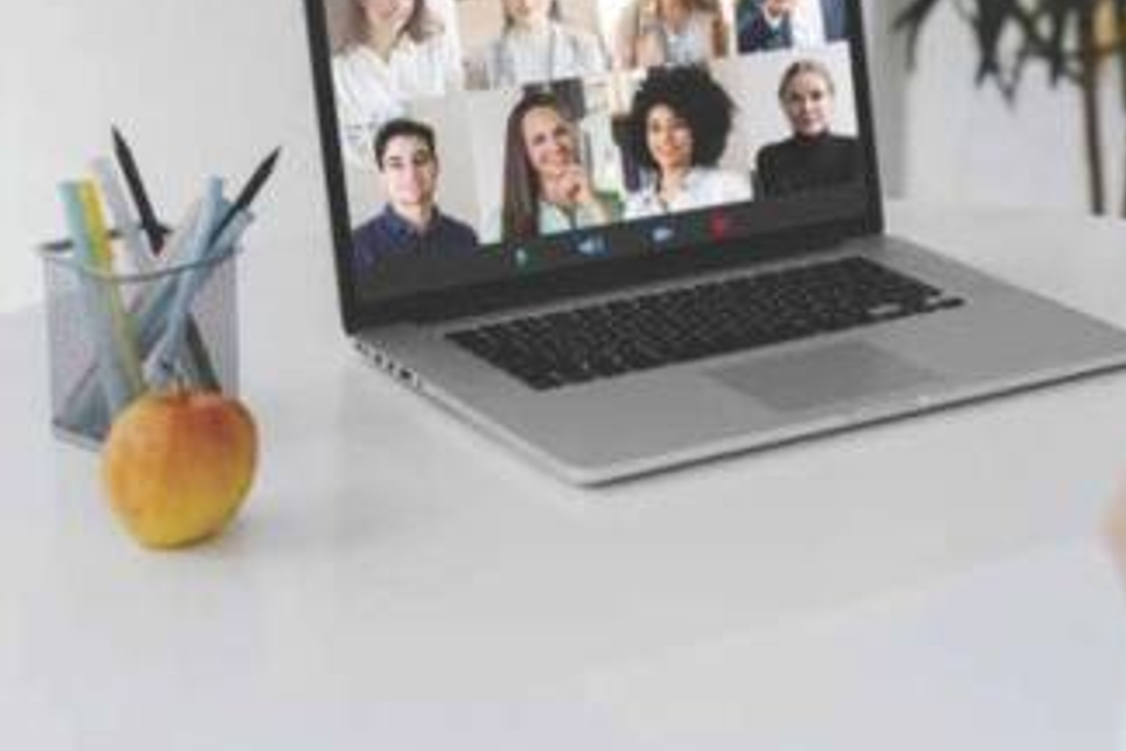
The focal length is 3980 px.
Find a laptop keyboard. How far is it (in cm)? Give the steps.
Position in the image: (700, 321)
Endpoints: (460, 345), (960, 300)
Apparent size = √((960 - 460)² + (345 - 300)²) = 502 px
Actual size ≈ 26.0 cm
Depth = focal length × actual size / apparent size = 3980 × 26.0 / 502 = 206.1 cm
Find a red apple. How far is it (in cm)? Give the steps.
Position in the image: (178, 464)
Endpoints: (126, 526), (234, 401)
Apparent size = √((234 - 126)² + (526 - 401)²) = 165 px
Actual size ≈ 7.5 cm
Depth = focal length × actual size / apparent size = 3980 × 7.5 / 165 = 180.9 cm
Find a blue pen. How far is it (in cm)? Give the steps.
Position in the image: (189, 293)
Endpoints: (196, 380), (210, 179)
Apparent size = √((210 - 196)² + (380 - 179)²) = 201 px
Actual size ≈ 9.7 cm
Depth = focal length × actual size / apparent size = 3980 × 9.7 / 201 = 192.1 cm
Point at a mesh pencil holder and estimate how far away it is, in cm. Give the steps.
Position in the image: (133, 335)
Endpoints: (50, 366), (234, 297)
Apparent size = √((234 - 50)² + (366 - 297)²) = 197 px
Actual size ≈ 9.5 cm
Depth = focal length × actual size / apparent size = 3980 × 9.5 / 197 = 191.9 cm
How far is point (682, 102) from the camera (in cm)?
213.8
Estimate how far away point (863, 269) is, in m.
2.157
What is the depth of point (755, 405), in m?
1.949
